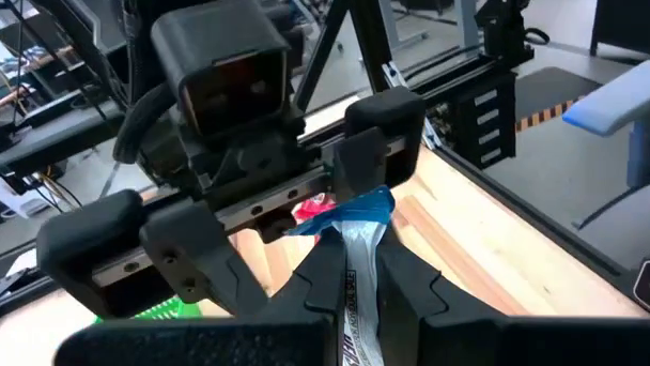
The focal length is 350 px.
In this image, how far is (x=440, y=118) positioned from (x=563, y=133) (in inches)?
53.46

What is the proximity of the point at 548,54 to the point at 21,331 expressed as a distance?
112.48 inches

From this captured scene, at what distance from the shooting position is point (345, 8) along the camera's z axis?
1.592ft

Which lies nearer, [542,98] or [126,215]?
[126,215]

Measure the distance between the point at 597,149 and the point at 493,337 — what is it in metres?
1.854

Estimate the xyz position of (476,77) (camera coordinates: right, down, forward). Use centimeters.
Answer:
(26.3, -18.3, 59.9)

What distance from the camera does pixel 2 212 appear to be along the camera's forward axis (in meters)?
3.279

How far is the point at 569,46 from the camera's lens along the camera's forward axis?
2.291 meters

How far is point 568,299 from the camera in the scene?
0.284 meters

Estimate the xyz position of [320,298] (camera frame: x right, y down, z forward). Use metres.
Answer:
(-0.001, 0.021, 0.064)

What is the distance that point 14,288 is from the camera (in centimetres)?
56.5

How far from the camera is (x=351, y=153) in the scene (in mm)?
161

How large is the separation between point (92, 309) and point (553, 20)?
3.385 meters

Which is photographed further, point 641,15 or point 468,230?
point 641,15

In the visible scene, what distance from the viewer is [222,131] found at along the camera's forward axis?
160 millimetres

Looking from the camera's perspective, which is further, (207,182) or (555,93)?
(555,93)

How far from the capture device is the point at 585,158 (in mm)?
1460

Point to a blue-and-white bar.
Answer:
(357, 256)
